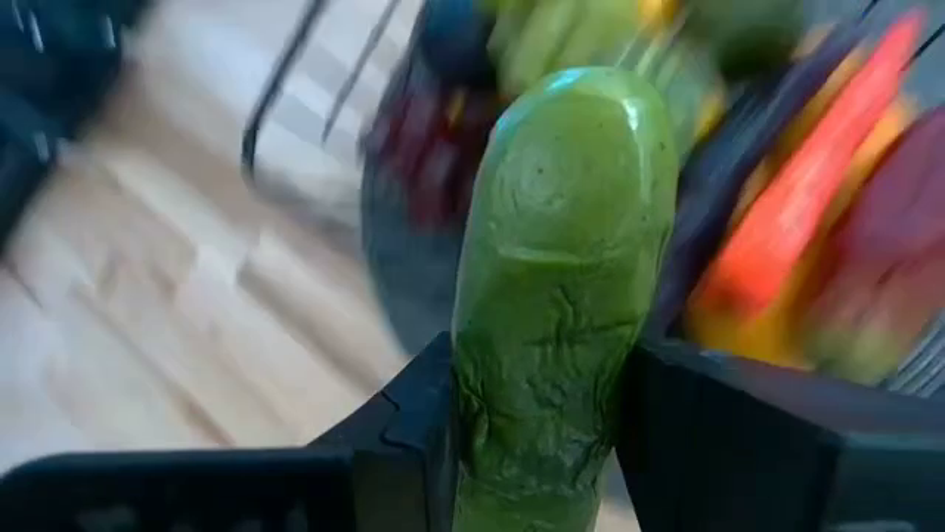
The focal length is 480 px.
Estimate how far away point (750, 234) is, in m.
0.183
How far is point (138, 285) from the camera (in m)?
0.377
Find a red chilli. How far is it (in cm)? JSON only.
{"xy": [805, 222], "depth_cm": 18.4}
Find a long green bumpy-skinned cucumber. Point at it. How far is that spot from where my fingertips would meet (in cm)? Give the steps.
Where the fingertips would meet: at (526, 348), depth: about 10.9 cm
Long green bumpy-skinned cucumber: at (554, 281), depth: about 7.6 cm
Forward = object depth - fingertip depth = 7.6 - 10.9 = -3.3 cm
Right of the fingertips: about 0.1 cm
Down from the fingertips: about -1.6 cm
Total distance = sqrt(forward^2 + right^2 + down^2) = sqrt((-3.3)^2 + 0.1^2 + (-1.6)^2) = 3.7 cm
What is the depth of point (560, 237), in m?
0.074
